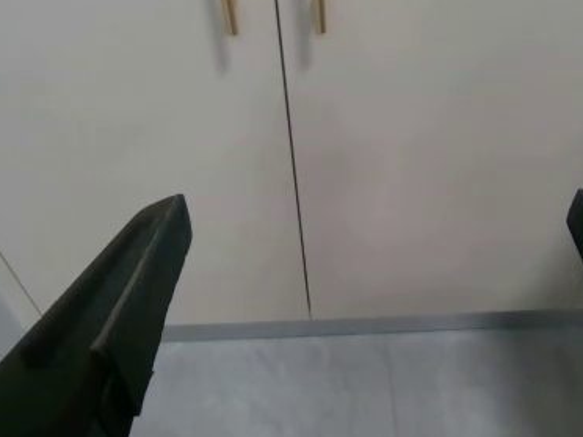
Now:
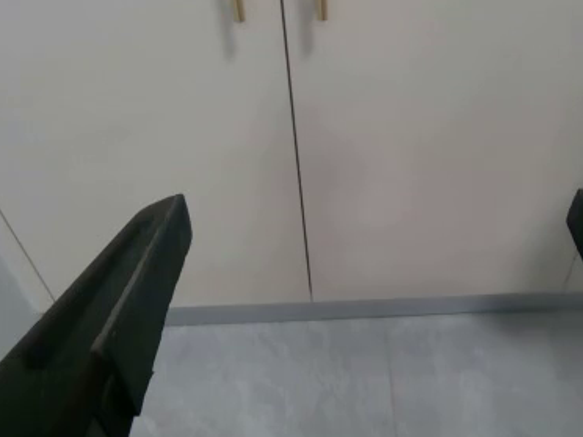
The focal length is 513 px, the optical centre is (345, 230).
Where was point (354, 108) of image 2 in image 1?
[355, 124]
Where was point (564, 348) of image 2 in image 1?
[572, 366]
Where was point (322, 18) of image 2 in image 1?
[320, 30]
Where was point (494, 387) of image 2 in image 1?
[499, 408]
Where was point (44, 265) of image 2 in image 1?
[30, 280]
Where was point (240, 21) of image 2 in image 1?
[234, 35]
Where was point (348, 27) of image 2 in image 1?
[348, 40]
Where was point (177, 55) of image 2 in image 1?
[167, 69]
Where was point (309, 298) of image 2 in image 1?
[307, 315]
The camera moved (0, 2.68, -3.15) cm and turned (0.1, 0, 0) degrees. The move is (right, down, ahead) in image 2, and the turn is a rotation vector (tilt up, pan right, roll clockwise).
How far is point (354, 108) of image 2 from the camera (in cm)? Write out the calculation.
In image 1: (355, 124)
Lens distortion: small
With the camera's turn undone = (355, 124) rotated by (-0.1, 0, 0) degrees = (355, 125)
Disparity in y = 125 − 108 = 17 px
Pixels from centre = 125 − 230 = -105 px
Depth = (focal length × move down − pixels from centre × move ahead) / disparity = (513 × 2.68 − (-105) × (-3.15)) / 17 = (1374.84 − 330.75) / 17 = 1044.09 / 17 = 61.4 cm
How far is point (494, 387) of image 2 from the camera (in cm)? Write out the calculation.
In image 1: (499, 408)
Lens distortion: small
With the camera's turn undone = (499, 408) rotated by (-0.1, 0, 0) degrees = (499, 409)
Disparity in y = 409 − 387 = 22 px
Pixels from centre = 409 − 230 = 179 px
Depth = (focal length × move down − pixels from centre × move ahead) / disparity = (513 × 2.68 − 179 × (-3.15)) / 22 = (1374.84 − (-563.85)) / 22 = 1938.69 / 22 = 88.1 cm
